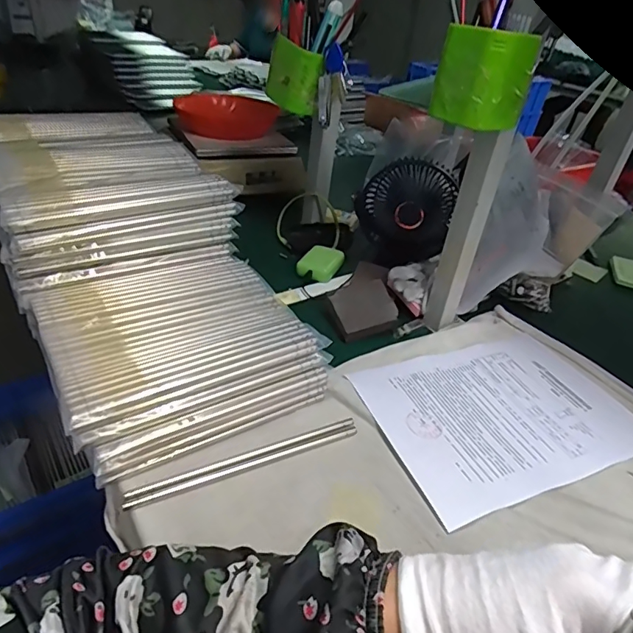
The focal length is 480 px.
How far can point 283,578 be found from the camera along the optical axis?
23.3 centimetres

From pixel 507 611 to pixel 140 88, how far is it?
182.5 cm

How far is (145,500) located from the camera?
415 millimetres

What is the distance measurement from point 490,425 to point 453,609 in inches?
13.98

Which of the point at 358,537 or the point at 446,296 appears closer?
the point at 358,537

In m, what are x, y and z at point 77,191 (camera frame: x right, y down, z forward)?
(-0.250, -0.131, 0.505)

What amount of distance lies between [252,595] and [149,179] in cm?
47.9

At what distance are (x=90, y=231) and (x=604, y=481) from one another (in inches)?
22.95

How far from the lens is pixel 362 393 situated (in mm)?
544

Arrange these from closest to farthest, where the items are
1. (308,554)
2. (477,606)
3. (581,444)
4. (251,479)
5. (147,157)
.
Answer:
(477,606), (308,554), (251,479), (581,444), (147,157)

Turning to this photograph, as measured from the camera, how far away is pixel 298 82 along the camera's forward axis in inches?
25.67

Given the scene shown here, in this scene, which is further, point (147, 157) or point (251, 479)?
point (147, 157)

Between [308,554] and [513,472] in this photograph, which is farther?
[513,472]

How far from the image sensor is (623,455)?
515 mm

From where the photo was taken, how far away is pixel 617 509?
459 millimetres

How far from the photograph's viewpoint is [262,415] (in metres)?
0.492

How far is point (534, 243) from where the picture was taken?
628 millimetres

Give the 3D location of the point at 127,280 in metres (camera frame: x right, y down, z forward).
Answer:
(-0.209, -0.039, 0.533)

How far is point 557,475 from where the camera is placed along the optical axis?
19.06 inches

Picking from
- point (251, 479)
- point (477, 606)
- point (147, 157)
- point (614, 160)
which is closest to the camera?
point (477, 606)

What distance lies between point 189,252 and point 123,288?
0.093 m

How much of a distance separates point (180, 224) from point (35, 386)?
1.979ft

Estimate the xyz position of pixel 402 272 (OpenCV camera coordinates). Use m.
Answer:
(0.121, -0.062, 0.682)
